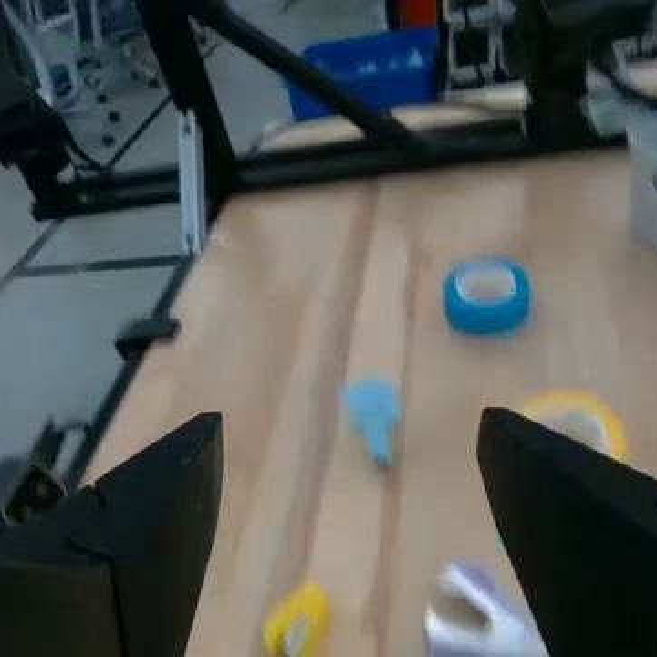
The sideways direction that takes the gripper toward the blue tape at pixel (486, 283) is right.
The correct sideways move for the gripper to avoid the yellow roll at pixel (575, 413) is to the left.
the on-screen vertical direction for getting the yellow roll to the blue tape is up
